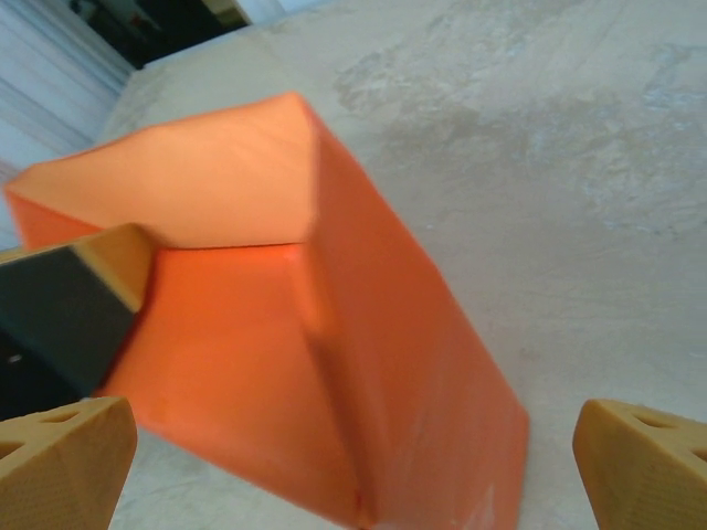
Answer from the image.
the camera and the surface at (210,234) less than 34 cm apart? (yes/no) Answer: yes
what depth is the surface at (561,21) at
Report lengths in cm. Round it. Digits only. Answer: 34
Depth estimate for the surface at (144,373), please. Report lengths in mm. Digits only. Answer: 159
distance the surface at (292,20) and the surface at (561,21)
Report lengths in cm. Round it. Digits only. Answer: 34
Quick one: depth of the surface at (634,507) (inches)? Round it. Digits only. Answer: 3
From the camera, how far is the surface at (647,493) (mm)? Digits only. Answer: 73
